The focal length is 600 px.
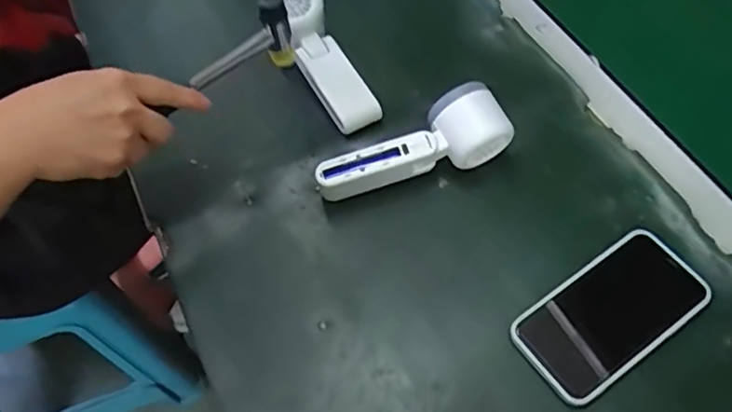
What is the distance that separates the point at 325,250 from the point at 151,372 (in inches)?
27.07

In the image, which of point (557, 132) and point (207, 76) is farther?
point (557, 132)

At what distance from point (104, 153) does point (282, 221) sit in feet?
0.525

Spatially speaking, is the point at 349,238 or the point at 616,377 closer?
the point at 616,377

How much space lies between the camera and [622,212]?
49.7 cm

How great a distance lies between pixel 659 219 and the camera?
0.491 metres

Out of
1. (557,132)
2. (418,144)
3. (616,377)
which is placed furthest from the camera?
(557,132)

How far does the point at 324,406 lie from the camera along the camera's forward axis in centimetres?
43.1

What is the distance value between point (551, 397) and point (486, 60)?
0.329 meters

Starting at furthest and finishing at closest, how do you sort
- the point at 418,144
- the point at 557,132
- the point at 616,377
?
the point at 557,132 > the point at 418,144 > the point at 616,377

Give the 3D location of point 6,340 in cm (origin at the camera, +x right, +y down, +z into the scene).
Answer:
(-49.1, 18.4, 81.6)

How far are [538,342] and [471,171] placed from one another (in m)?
0.160

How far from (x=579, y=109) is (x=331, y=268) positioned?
278 millimetres

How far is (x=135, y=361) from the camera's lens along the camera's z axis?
1.001 m

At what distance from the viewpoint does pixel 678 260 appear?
18.42 inches

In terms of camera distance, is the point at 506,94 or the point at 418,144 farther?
the point at 506,94

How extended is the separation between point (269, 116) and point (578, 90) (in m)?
0.295

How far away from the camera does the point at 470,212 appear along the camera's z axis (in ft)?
1.659

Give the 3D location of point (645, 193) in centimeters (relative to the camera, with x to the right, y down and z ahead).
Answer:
(23.7, -1.1, 50.6)

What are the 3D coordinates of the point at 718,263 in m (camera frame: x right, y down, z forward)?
(0.275, 0.045, 0.467)

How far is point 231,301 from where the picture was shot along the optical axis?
480mm

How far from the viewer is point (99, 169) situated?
1.360 feet

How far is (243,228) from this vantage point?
0.518 meters
